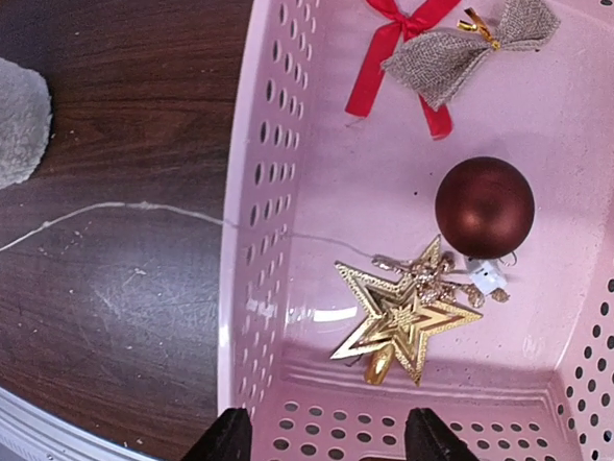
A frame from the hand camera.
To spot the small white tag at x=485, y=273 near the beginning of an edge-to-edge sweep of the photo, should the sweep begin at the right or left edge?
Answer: Right.
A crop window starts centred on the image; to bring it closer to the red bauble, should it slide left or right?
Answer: Right.
